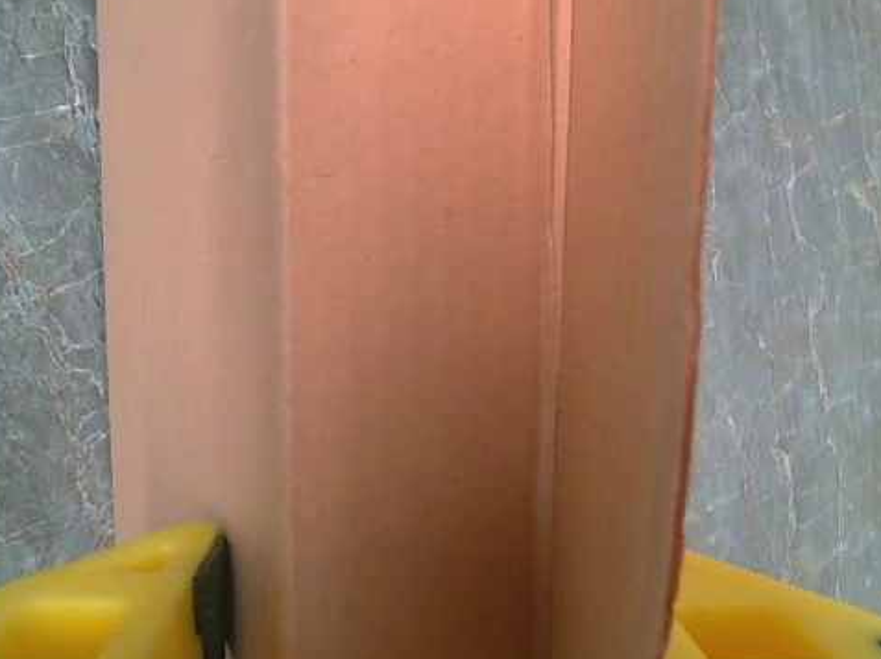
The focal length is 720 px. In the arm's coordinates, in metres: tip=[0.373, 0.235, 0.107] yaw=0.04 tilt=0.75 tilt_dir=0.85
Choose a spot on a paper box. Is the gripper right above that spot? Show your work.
Paper box: at (409, 82)
Where the gripper would land: (400, 560)
Gap right in the image: about -0.011 m
Gap up in the image: about 0.056 m
Image right, in the arm's axes = (cos(yaw), sin(yaw)) = (cos(0.04), sin(0.04)) = (0.999, 0.040)
Image up, in the arm's axes = (-sin(yaw), cos(yaw)) = (-0.040, 0.999)
Move = gap right * image right + gap up * image up = -0.011 * (0.999, 0.040) + 0.056 * (-0.040, 0.999) = (-0.013, 0.056) m
Goal = tip + move = (0.373, 0.235) + (-0.013, 0.056) = (0.360, 0.291) m
Length of the move = sqrt((-0.013)^2 + 0.056^2) = 0.057 m
Lined up (within 0.02 m)? 0.057 >= 0.02, so no
